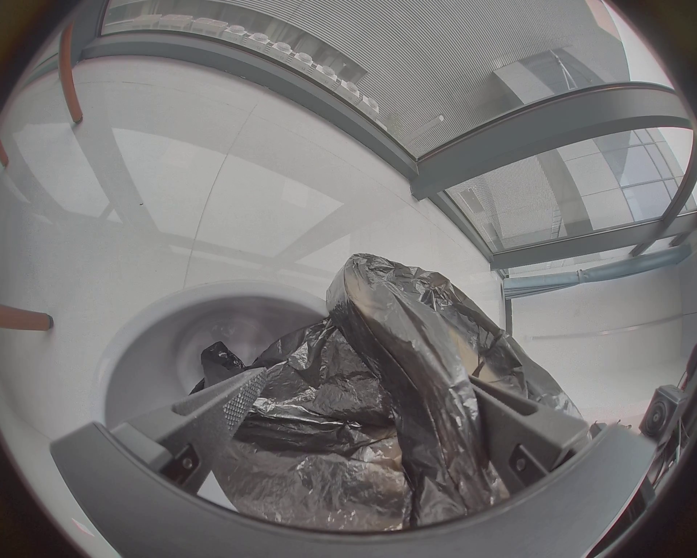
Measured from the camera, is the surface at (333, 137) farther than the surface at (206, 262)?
Yes
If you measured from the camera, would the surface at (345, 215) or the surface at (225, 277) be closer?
The surface at (225, 277)
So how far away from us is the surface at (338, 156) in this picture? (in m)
Around 0.491 m
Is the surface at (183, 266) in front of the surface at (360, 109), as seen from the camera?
Yes
